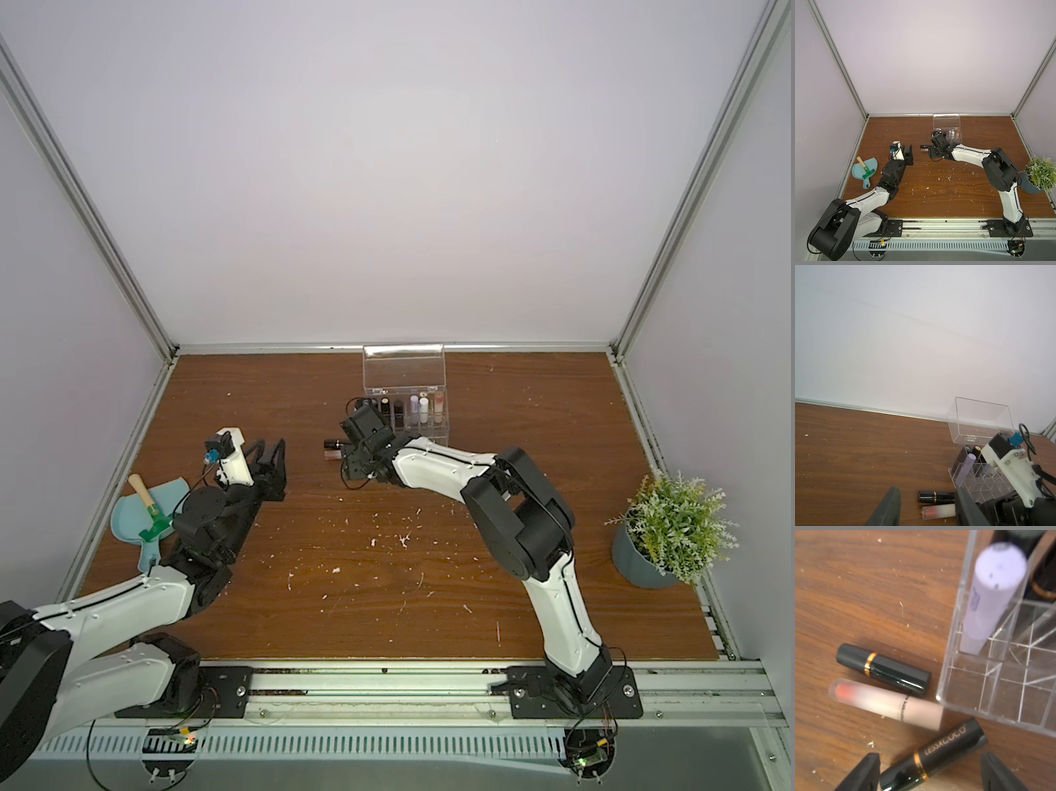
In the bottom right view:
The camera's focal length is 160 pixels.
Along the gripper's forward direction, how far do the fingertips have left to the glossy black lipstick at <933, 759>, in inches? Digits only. 0.4
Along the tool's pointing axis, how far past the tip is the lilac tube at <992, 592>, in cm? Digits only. 0.9
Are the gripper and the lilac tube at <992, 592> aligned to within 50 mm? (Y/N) N.
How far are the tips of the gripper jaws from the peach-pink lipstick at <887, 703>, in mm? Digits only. 48
